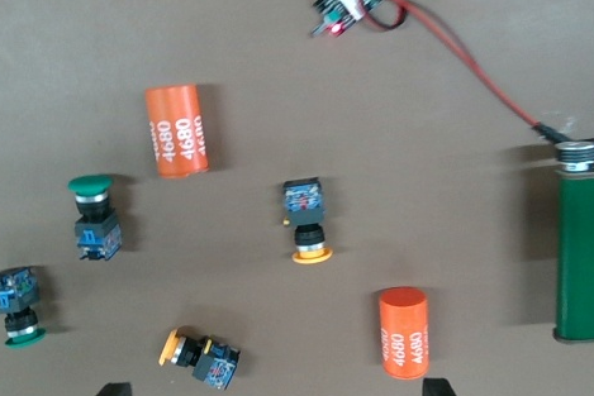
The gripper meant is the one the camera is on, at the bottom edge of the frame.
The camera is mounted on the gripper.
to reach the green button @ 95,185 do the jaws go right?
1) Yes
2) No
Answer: 2
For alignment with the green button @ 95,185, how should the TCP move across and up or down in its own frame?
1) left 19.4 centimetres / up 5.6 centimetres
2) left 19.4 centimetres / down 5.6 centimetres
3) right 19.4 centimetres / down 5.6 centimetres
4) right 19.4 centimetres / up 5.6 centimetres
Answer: 1
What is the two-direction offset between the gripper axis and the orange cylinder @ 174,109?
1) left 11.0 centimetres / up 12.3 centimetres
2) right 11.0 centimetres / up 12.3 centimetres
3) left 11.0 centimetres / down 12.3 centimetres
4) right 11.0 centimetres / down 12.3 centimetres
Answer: 1
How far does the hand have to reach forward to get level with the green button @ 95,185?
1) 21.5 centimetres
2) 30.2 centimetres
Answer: 2
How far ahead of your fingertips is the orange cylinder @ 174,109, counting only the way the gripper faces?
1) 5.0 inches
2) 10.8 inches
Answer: 2
